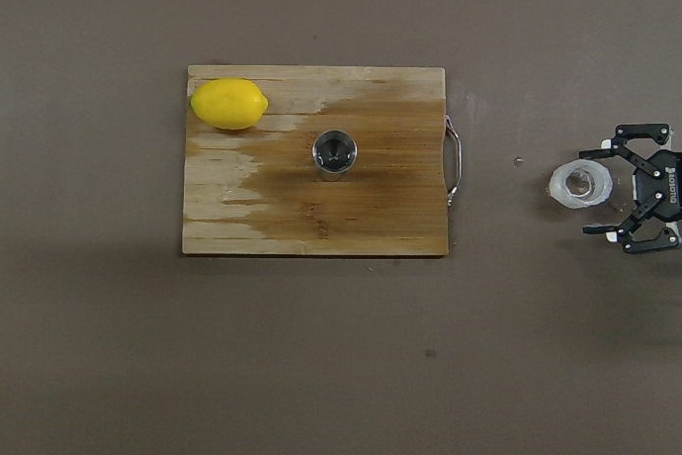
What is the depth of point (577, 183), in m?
0.859
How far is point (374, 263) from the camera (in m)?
0.862
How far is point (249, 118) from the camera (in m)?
0.829
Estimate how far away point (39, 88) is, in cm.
88.8
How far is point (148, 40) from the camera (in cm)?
89.6
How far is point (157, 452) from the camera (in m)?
0.826
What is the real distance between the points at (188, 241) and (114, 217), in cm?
10.3
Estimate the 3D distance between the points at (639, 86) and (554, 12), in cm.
14.7
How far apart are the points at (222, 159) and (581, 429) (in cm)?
56.1
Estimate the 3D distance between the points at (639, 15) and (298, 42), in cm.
46.1
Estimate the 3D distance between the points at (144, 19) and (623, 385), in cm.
77.3
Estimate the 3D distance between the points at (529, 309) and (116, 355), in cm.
52.4
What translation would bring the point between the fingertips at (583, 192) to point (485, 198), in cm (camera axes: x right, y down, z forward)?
-11.0, 1.0, 4.5
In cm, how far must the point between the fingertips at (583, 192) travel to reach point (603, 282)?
12.3
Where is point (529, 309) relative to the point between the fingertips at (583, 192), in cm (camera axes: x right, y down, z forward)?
-6.0, 14.9, 2.2
